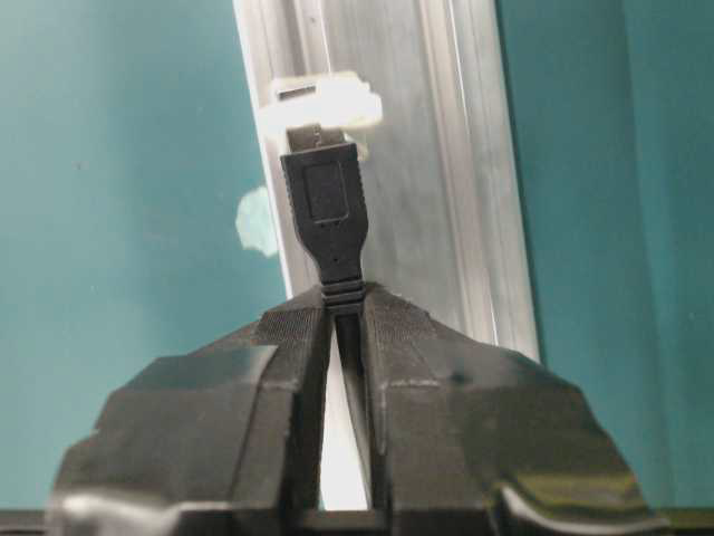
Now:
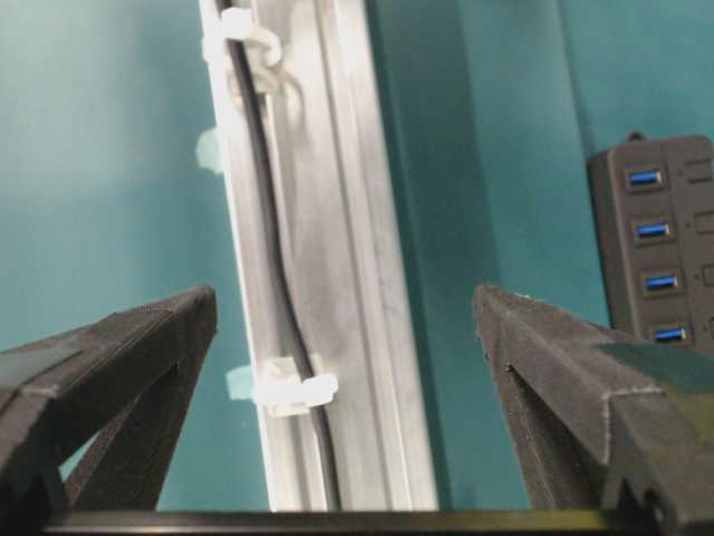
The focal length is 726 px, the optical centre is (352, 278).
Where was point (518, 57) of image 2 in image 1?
[687, 74]
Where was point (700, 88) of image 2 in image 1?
out of view
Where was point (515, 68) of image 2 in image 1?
[683, 92]
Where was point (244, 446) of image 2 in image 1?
out of view
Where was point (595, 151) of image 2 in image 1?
out of view
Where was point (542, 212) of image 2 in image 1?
[707, 304]
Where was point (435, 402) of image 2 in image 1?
out of view
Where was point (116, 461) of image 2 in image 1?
on the gripper
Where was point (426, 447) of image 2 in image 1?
out of view
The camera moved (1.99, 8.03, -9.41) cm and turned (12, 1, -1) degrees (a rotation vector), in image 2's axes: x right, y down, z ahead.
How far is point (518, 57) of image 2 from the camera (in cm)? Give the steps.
Match in image 1: (687, 74)
Lens distortion: small
Corrected for the turn = (687, 74) rotated by (-12, -1, 1) degrees = (663, 237)
Shift in y = 237 - 57 = 180 px
Pixels from centre = 237 - 278 = -41 px
Depth = (focal length * move down - pixels from centre * move ahead) / shift = (726 * 8.03 - (-41) * (-9.41)) / 180 = (5829.78 - 385.81) / 180 = 5443.97 / 180 = 30.2 cm
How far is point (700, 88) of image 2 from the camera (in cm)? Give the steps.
Match in image 1: out of view, so can't triangulate
Depth by eye ≈ 30.8 cm
